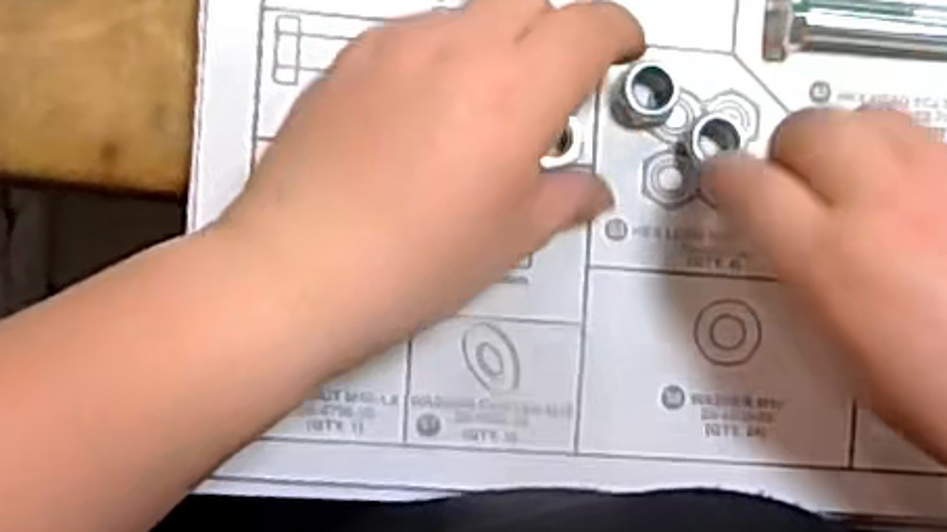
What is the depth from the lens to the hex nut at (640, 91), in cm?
35.8
